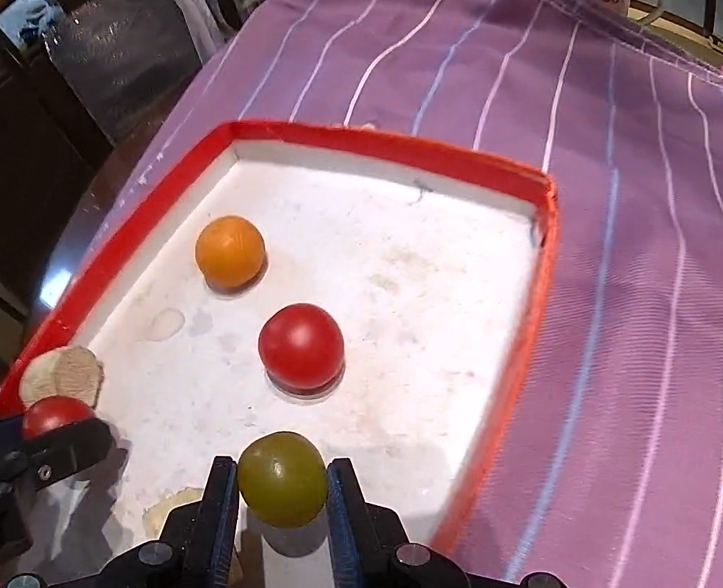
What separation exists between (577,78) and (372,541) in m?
0.367

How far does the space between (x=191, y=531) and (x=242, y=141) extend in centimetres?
24.0

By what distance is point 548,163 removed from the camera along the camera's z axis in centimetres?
23.1

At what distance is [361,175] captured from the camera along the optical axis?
246mm

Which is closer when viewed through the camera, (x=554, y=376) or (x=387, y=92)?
(x=554, y=376)

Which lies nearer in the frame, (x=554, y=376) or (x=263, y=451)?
(x=263, y=451)

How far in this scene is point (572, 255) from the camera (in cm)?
19.6

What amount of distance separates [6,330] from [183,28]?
0.962m

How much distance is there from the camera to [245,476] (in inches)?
4.43

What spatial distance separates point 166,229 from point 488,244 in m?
0.178

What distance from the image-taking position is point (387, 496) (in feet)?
0.467

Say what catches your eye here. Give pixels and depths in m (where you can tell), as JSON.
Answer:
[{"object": "green fruit", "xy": [282, 479], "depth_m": 0.109}, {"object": "purple tabletop", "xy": [676, 219]}]

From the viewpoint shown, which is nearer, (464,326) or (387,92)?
(464,326)

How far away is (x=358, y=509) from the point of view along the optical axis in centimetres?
9.1

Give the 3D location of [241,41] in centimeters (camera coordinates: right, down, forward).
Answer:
(-8.7, -21.4, 31.2)

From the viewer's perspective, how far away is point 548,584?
0.066m

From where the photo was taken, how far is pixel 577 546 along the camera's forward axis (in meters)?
0.123

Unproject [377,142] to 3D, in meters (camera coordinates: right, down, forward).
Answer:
(0.011, -0.081, 0.227)
